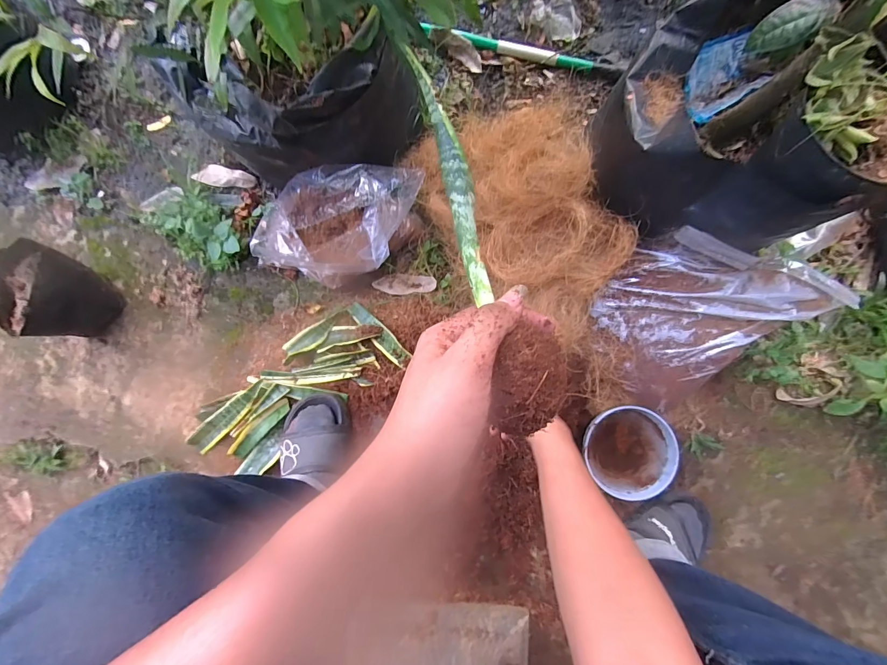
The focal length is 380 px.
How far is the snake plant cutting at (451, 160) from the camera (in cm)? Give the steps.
Opposite edges: (408, 46), (484, 306)
Actual span: about 16.3 cm
Apparent span = sqrt((484 - 408)^2 + (306 - 46)^2) = 271 px
Depth = focal length * actual span / apparent span = 380 * 16.3 / 271 = 22.9 cm
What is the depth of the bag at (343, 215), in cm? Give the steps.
Opposite edges: (255, 229), (415, 229)
Actual span: about 28.9 cm
Apparent span = 415 - 255 = 160 px
Depth = focal length * actual span / apparent span = 380 * 28.9 / 160 = 68.6 cm
